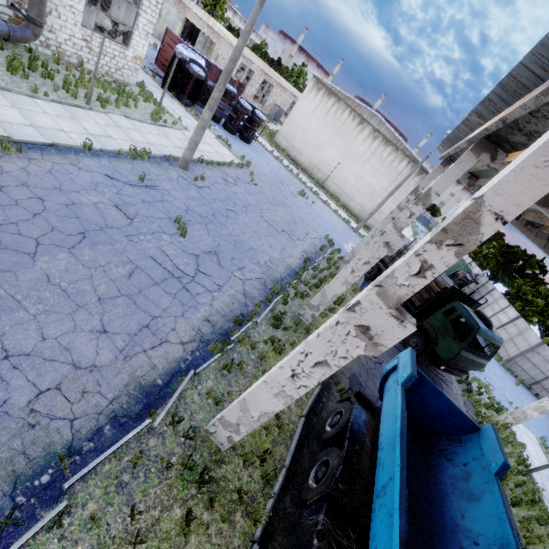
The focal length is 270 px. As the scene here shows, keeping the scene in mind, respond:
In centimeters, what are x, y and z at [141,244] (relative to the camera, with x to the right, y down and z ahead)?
(-418, -96, 866)

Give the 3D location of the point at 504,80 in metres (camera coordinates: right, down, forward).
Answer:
(3.68, -3.11, 4.39)

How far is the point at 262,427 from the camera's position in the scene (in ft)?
22.4

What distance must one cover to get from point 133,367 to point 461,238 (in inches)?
251

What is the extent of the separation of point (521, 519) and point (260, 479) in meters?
11.7

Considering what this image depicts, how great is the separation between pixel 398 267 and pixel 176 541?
5581mm

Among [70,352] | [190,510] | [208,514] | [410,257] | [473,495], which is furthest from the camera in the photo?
[473,495]

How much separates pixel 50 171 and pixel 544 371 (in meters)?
37.1

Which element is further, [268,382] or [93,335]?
[93,335]

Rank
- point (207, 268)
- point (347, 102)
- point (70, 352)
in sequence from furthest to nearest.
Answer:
point (347, 102)
point (207, 268)
point (70, 352)

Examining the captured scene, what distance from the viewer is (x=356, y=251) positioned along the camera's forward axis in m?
16.4

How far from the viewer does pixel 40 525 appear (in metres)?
3.72

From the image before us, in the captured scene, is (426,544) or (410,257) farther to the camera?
(426,544)

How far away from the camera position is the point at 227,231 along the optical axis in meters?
12.4

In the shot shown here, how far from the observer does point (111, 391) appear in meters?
5.42

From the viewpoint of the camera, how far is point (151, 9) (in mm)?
15773

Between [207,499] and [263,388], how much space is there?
8.12 feet

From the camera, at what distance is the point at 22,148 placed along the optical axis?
27.6ft

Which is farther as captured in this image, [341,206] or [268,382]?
[341,206]

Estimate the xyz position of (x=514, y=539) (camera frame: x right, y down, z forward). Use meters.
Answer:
(4.25, 4.70, 4.86)

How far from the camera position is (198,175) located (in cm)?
1450

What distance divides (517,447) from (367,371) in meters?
10.8

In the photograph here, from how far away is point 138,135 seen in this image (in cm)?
1356
